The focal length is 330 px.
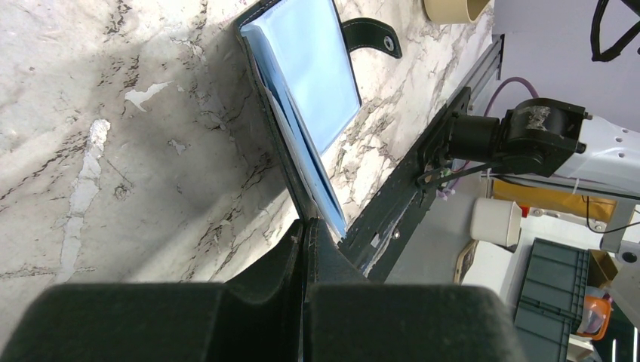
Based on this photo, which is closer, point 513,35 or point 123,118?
point 123,118

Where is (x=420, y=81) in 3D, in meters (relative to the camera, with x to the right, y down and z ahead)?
(0.107, -0.115, 0.360)

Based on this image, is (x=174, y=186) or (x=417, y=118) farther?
(x=417, y=118)

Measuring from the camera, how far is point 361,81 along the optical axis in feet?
0.860

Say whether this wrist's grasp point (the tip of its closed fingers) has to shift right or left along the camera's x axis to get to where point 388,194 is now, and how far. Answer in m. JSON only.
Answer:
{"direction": "right", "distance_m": 0.077}

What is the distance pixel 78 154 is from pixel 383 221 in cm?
28.7

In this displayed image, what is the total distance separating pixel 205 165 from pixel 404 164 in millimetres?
266

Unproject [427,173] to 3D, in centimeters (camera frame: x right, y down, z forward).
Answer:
(13.1, -1.5, 41.2)

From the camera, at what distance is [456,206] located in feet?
2.060

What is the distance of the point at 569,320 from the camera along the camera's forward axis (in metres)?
2.087

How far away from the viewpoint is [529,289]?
224.2cm

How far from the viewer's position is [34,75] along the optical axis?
102mm

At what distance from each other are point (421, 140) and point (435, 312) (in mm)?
395

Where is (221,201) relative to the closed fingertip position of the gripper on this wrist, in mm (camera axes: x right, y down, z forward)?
(-46, -10, 24)

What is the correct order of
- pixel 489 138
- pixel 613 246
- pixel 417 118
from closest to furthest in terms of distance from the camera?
pixel 417 118, pixel 489 138, pixel 613 246

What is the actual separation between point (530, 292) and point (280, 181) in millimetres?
2598

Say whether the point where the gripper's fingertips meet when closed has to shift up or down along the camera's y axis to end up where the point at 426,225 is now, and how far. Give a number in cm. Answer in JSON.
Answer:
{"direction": "down", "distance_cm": 4.1}

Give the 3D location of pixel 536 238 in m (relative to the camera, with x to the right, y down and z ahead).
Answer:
(1.600, 0.402, 2.435)

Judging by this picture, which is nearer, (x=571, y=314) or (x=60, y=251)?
(x=60, y=251)

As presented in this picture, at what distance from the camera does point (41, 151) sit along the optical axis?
0.353 ft

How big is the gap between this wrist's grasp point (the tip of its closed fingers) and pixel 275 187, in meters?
0.062

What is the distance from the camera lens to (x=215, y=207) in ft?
0.560

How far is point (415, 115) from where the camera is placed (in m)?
0.371

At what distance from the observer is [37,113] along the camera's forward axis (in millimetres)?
105

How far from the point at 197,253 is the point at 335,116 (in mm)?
122

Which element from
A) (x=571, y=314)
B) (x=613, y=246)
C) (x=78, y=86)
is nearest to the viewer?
(x=78, y=86)

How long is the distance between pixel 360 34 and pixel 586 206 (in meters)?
0.834
